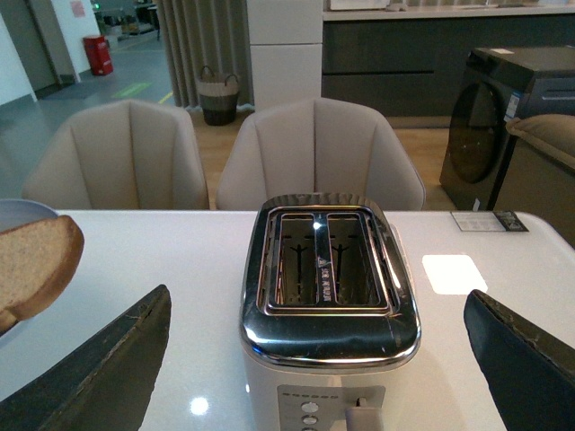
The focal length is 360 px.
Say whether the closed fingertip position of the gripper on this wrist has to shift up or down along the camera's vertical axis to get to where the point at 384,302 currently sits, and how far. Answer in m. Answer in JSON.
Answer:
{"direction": "down", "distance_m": 0.047}

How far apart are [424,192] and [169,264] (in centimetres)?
59.1

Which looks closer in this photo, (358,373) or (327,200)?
(358,373)

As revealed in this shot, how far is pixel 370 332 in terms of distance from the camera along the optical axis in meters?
0.275

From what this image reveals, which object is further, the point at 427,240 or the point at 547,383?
the point at 427,240

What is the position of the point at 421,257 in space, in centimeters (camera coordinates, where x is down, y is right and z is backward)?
(6.9, 24.5, -65.1)

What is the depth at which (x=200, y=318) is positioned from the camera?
53.5cm

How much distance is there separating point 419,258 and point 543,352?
1.987ft

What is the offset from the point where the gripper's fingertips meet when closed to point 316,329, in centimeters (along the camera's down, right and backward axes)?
(6.4, 1.5, -17.8)

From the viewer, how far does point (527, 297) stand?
567 millimetres

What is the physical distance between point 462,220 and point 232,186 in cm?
50.6

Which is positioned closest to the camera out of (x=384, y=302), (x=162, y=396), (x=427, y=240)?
(x=384, y=302)

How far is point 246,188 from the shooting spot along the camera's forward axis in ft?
2.797

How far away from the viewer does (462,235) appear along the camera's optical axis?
0.704m

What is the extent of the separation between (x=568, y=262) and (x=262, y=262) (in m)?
0.602

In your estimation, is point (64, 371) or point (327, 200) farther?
point (327, 200)

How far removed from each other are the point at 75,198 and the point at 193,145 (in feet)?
1.147

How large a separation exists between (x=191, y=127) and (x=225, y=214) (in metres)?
0.280

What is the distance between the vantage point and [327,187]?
0.918 metres

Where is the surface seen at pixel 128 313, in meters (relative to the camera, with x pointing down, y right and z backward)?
(0.023, -0.038, -0.085)

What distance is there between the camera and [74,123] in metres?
0.918

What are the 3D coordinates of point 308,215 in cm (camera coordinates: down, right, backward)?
(-0.5, 2.5, -42.4)

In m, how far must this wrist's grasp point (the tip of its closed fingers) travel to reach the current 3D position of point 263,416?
0.260

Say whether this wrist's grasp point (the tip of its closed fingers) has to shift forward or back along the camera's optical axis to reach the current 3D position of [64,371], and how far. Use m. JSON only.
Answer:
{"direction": "back", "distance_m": 0.033}

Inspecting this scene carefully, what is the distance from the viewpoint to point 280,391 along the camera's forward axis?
277 millimetres

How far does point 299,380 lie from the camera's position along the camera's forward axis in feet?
0.873

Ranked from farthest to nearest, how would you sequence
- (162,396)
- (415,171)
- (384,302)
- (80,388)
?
(415,171)
(162,396)
(384,302)
(80,388)
